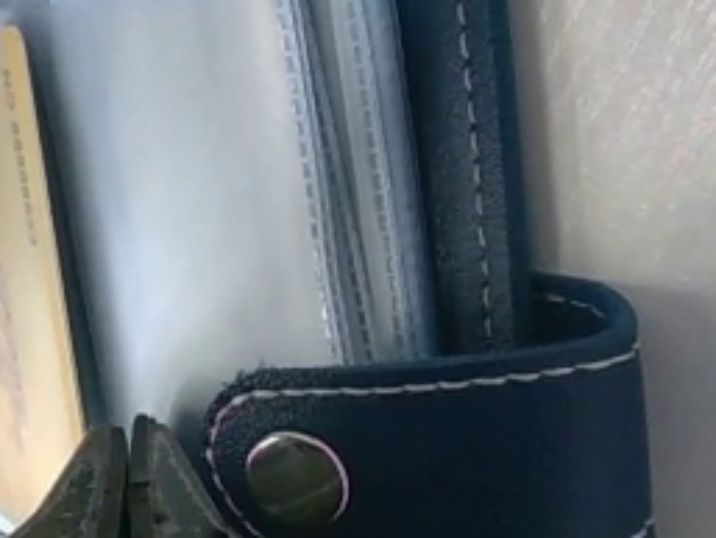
whats closer to the camera point (433,257) or point (32,441)
point (433,257)
Compared with point (162,96), is point (299,76) closer to the camera? Write 1 for yes and 0 for no.
1
How much is the distance from point (374,358) to point (299,76), in millimetres?
30
What depth does the camera see point (374,358) at, in millimetres?
117
What's the straight distance from point (213,40) over to point (162,96), in millimetres?
13
I need to know if point (213,40) is closer than 200 mm to the camera. Write 1 for yes and 0 for no.
1
